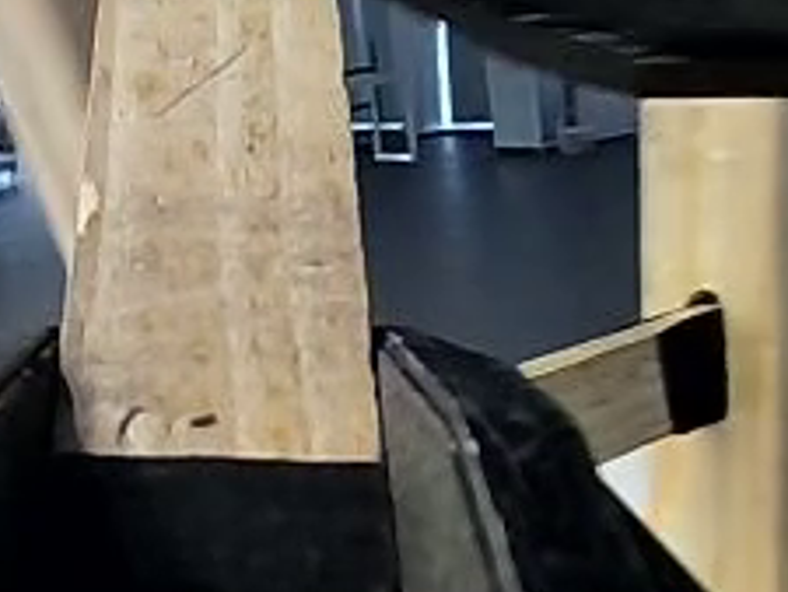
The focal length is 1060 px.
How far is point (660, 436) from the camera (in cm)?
22.9
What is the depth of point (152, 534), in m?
0.084
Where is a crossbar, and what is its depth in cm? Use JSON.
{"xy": [639, 376], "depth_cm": 22.6}
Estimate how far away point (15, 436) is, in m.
0.082
